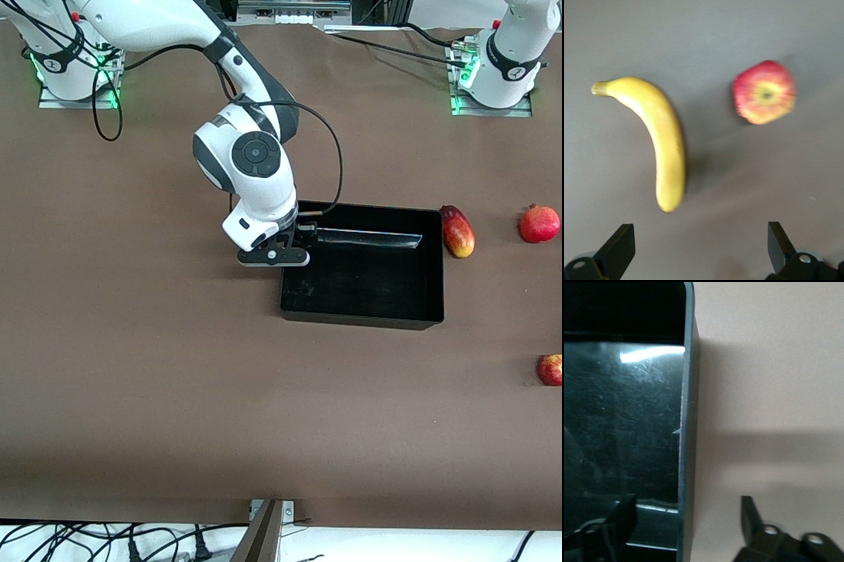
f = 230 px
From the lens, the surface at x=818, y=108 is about 293mm away.
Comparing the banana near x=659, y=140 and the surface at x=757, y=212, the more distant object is the surface at x=757, y=212.
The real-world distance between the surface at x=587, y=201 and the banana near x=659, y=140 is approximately 156mm.
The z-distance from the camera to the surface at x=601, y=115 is 306mm.
